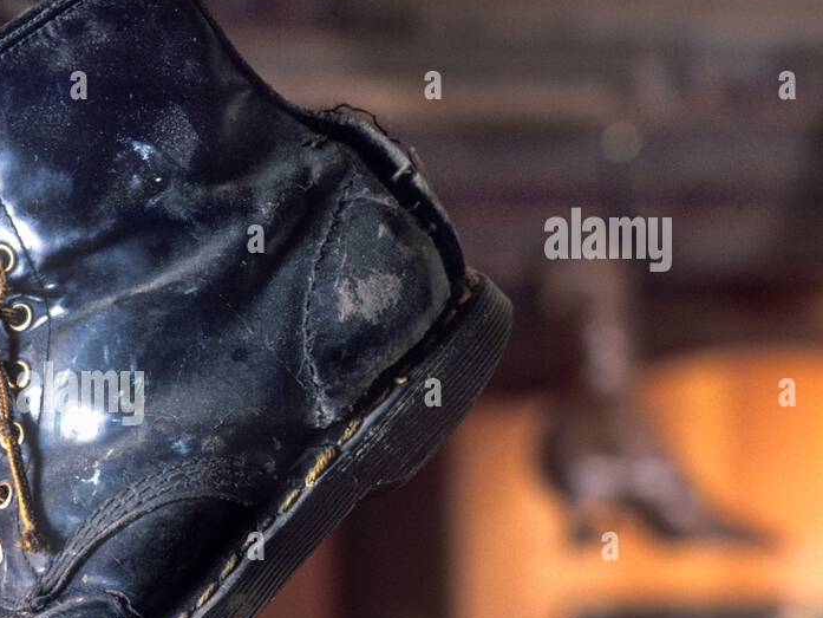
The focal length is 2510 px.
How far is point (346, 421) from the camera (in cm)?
82.7
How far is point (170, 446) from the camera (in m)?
0.811
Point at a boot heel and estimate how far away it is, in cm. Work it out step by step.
Position in the image: (433, 390)
Edges: (365, 493), (501, 293)
Apparent size = √((501 − 365)² + (493 − 293)²) = 242 px
Physical size ≈ 8.0 cm
Depth = focal length × physical size ÷ apparent size = 2510 × 8.0 ÷ 242 = 83.0 cm
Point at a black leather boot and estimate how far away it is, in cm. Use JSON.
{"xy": [111, 483], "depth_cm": 80.8}
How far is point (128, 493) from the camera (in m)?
0.806
